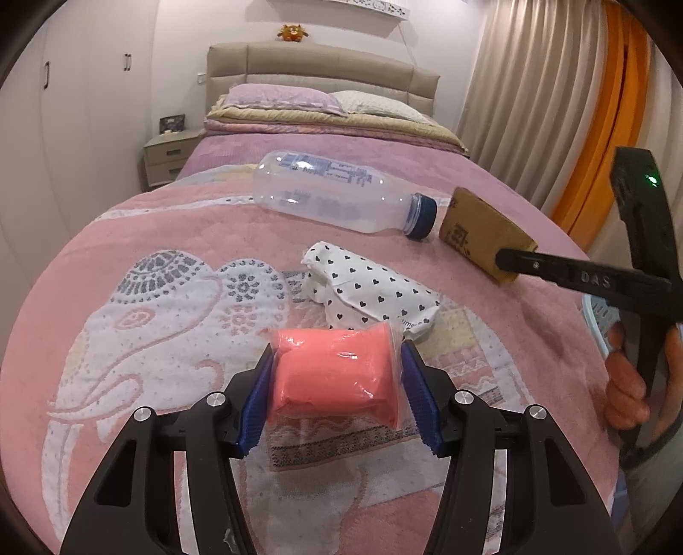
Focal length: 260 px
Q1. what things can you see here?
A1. there's a clear bottle, a small brown box, a white bundle with black hearts, a pink packet, a bed with pillows, a nightstand, curtains and a hand holding a black gripper.

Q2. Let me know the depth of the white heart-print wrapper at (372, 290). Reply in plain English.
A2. Its depth is about 151 mm.

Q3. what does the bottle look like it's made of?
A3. see-through plastic

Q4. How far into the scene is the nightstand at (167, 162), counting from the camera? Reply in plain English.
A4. The nightstand at (167, 162) sits about 1406 mm away.

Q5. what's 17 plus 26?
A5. it's 43

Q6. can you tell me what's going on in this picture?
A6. a gripper is holding or reaching around a pink packet above a patterned bedspread in a bedroom, while a hand on the right works another black gripper near a brown box.

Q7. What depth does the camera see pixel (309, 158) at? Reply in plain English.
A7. Estimated at 206 mm.

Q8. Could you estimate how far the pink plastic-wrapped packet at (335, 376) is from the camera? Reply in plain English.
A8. It's about 100 mm away.

